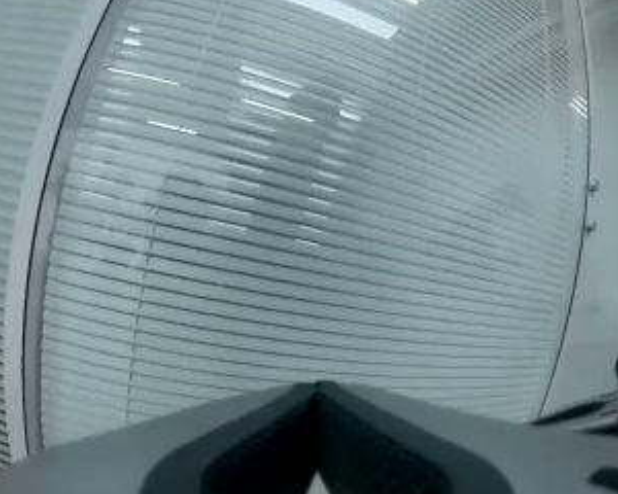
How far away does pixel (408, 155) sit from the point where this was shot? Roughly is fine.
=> Approximately 18 inches.
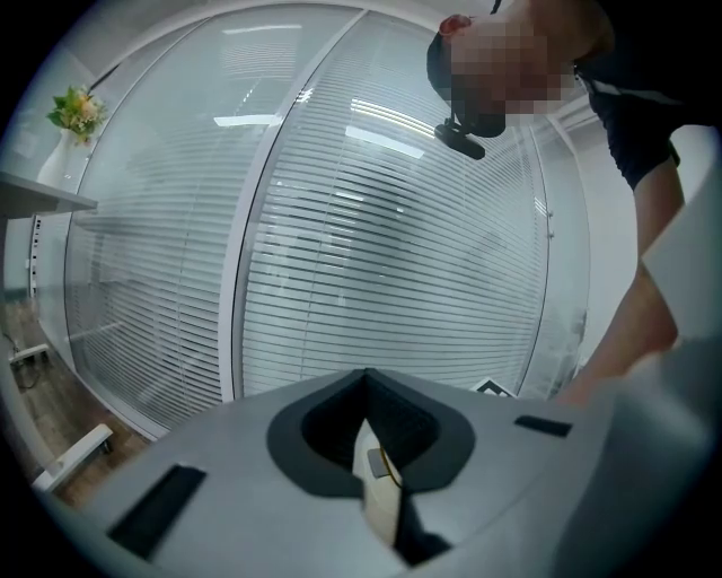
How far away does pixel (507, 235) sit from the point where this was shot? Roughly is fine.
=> Approximately 17 inches.
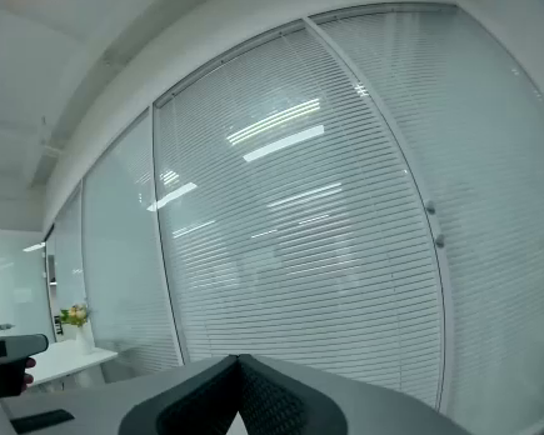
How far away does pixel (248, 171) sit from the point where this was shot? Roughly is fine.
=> Approximately 27 inches.
